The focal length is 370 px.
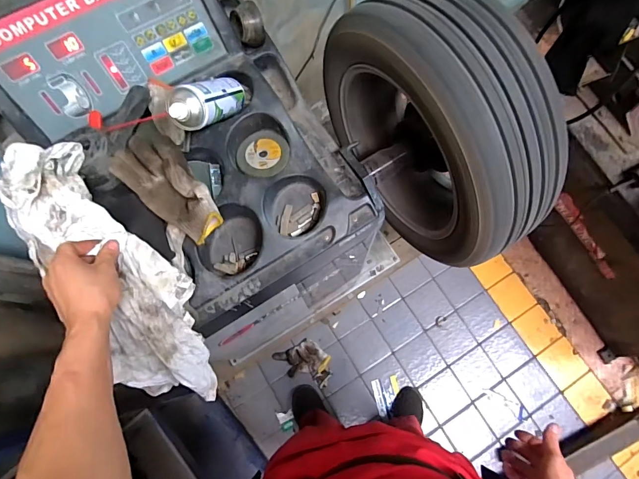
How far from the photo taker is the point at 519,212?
0.657m

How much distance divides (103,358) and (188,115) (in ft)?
1.163

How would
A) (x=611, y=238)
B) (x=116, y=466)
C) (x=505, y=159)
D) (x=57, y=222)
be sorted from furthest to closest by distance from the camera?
(x=611, y=238) → (x=505, y=159) → (x=57, y=222) → (x=116, y=466)

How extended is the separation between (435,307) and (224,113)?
1167mm

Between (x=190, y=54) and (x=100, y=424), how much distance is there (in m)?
0.605

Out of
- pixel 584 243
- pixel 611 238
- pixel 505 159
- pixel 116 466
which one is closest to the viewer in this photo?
pixel 116 466

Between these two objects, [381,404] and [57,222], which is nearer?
[57,222]

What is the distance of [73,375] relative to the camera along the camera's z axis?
1.369 ft

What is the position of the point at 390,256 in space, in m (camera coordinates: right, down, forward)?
(0.280, 0.067, 1.427)

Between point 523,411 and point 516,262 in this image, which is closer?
point 523,411

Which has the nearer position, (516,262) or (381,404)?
(381,404)

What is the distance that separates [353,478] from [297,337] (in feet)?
3.462

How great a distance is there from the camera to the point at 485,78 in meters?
0.572

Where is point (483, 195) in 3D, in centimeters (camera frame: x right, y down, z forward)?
(28.2, -7.4, 62.4)

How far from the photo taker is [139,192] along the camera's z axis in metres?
0.603

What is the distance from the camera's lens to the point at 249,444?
1.309 metres

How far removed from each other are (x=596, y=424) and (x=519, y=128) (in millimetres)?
1334

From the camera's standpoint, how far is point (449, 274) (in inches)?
58.68

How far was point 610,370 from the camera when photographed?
1.367 m

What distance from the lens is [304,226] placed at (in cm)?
68.9

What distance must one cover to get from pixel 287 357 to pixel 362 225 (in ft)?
3.049

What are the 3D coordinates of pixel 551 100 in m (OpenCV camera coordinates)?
(0.381, -0.227, 0.595)

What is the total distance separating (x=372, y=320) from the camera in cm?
146.8
